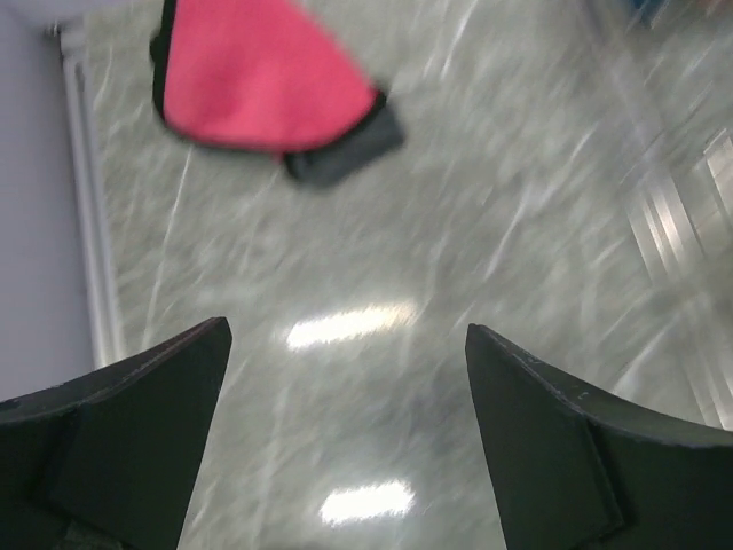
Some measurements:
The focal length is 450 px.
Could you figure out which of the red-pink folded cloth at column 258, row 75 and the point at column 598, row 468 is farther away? red-pink folded cloth at column 258, row 75
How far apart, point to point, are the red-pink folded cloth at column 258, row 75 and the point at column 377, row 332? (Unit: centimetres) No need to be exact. 23
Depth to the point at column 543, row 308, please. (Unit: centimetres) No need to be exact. 35
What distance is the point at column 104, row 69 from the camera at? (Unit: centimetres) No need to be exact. 42
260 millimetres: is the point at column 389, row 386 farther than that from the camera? yep
